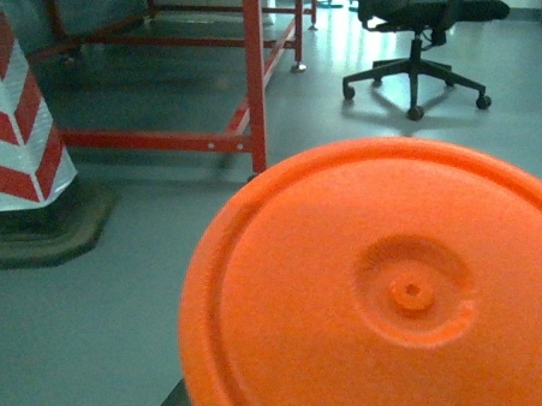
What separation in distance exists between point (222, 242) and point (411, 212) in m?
0.026

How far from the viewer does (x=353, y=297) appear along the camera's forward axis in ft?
0.214

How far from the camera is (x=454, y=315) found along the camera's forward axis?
63 mm

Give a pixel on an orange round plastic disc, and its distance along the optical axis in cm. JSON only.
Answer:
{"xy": [421, 321], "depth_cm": 6.3}

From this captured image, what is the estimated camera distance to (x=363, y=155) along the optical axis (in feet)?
0.224

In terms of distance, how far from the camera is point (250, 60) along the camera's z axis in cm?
126.3

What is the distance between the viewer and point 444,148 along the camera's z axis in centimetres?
7.2

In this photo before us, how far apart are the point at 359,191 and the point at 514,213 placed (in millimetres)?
21

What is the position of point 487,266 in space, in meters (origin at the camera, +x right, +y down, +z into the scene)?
(0.029, 0.008, 0.062)

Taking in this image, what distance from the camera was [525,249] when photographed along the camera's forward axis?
6.1 cm

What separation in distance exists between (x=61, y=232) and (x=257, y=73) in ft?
2.015

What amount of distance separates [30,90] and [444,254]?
1260mm

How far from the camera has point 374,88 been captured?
7.609 ft

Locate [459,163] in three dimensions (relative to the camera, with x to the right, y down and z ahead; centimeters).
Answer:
(2.7, -0.6, 6.6)

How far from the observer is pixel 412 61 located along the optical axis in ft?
6.858

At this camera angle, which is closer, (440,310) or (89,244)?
(440,310)

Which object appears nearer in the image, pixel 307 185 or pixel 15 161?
pixel 307 185
